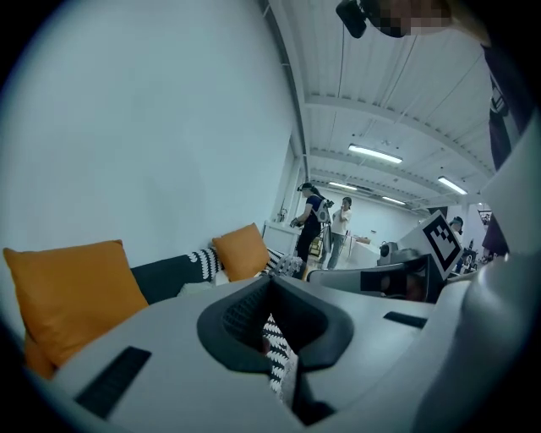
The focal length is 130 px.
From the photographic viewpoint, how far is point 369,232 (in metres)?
4.94

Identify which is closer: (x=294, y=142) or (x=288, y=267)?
(x=288, y=267)

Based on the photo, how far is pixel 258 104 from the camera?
94.4 centimetres

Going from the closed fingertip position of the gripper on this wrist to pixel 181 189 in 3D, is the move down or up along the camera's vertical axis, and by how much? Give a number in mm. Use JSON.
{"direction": "up", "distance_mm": 170}

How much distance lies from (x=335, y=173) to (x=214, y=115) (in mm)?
5378

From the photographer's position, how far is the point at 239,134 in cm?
86.0

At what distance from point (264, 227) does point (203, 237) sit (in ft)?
3.75

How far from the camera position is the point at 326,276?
0.12m

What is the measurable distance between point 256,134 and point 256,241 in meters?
0.99

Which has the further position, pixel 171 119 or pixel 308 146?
pixel 308 146

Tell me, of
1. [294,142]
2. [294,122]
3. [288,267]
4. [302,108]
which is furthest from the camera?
[294,142]

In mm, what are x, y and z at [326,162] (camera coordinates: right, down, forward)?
(2014, -1799, 4173)

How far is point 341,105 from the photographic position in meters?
1.49

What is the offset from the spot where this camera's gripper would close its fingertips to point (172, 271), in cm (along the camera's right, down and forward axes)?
(-48.7, 23.0, 40.1)

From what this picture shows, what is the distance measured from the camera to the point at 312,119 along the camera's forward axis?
227.5cm

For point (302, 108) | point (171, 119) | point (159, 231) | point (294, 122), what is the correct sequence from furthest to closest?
point (294, 122) → point (302, 108) → point (159, 231) → point (171, 119)

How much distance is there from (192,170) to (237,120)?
51.7cm

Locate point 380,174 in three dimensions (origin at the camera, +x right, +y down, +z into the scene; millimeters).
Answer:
(3823, -1341, 3526)

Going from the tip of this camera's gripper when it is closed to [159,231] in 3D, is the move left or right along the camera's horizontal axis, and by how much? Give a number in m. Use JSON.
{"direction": "left", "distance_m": 0.514}

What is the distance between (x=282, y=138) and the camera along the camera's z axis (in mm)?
1735

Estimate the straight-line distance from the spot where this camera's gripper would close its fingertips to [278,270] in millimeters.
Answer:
1241

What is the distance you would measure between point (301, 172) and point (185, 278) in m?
4.75

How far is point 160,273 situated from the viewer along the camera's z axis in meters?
0.46

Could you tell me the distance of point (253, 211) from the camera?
4.612 ft

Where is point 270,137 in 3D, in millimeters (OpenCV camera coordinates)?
(3, -872, 1349)

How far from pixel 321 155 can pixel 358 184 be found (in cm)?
251.0

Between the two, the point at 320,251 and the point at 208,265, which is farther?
the point at 320,251
